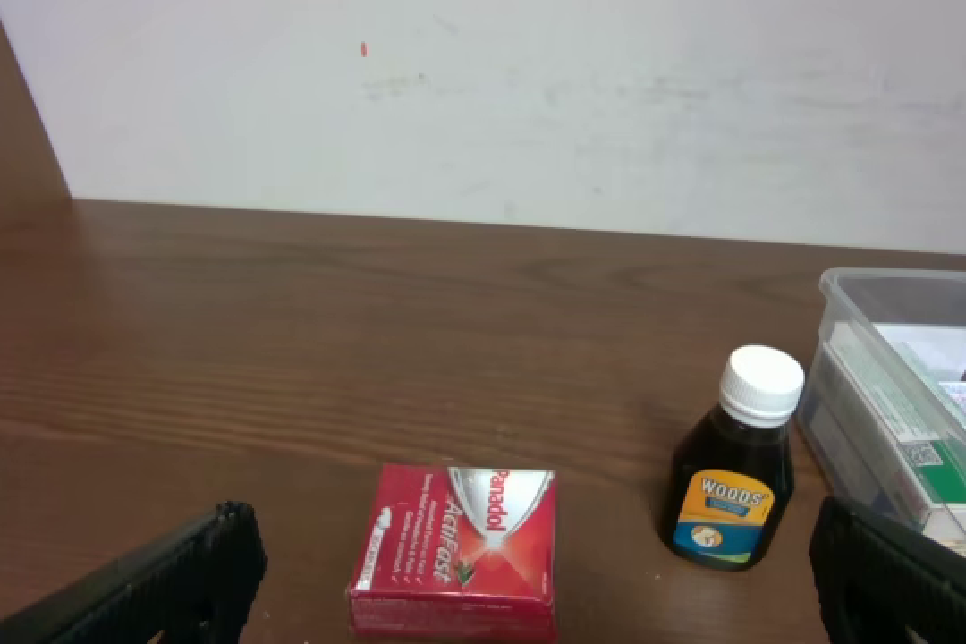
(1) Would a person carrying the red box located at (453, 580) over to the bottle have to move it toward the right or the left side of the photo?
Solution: right
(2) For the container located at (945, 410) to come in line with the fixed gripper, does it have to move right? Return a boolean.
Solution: false
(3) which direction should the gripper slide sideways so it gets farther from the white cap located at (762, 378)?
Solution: left
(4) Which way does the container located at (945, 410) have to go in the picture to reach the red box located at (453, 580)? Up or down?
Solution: down
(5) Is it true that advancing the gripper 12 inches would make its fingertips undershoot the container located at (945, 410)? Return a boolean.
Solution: false
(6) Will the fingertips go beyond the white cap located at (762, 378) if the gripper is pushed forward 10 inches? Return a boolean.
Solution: true
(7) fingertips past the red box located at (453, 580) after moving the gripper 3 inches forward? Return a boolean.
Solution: false
